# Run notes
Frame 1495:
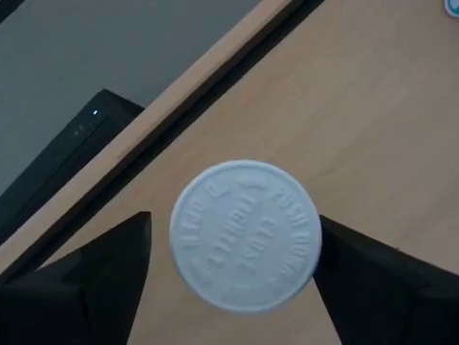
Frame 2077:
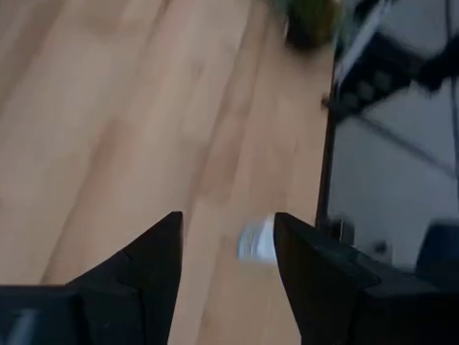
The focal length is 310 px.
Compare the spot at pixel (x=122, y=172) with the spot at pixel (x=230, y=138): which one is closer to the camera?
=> The spot at pixel (x=122, y=172)
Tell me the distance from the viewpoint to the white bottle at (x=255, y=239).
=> Approximately 38.0 cm
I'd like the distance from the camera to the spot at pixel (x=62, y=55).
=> Approximately 38.2 cm
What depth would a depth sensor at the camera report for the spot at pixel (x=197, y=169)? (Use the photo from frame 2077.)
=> Approximately 42.5 cm
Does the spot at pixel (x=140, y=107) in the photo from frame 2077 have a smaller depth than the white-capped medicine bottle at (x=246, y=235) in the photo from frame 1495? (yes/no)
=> No
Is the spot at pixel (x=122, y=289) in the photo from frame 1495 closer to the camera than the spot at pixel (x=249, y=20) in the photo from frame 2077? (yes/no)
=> Yes
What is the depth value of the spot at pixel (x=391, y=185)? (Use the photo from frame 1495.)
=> Approximately 17.9 cm
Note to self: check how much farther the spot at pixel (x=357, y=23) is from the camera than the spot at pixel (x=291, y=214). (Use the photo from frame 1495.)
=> Approximately 10.4 cm
